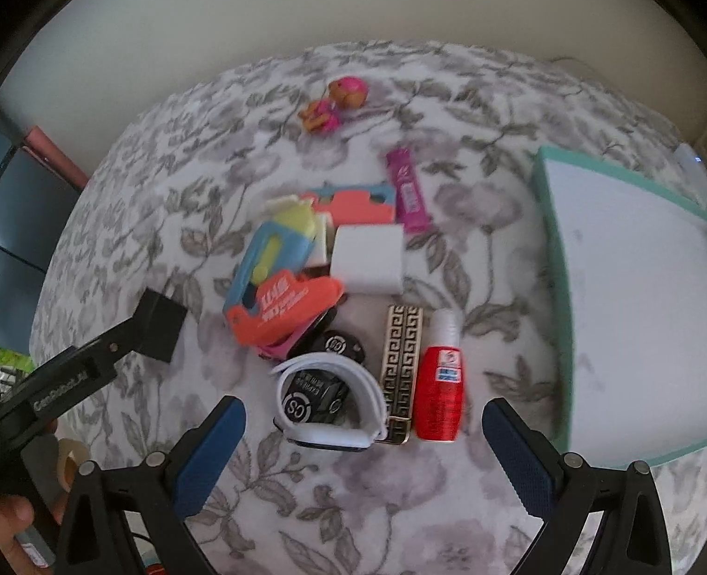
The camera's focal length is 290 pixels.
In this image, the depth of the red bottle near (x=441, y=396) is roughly 14.0cm.
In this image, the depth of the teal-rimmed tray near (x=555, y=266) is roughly 15.6cm.
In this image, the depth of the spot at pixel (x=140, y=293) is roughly 24.5cm.
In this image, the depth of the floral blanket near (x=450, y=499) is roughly 13.1cm.
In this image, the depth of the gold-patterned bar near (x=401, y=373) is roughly 15.3cm.
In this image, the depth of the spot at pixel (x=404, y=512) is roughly 13.3cm.
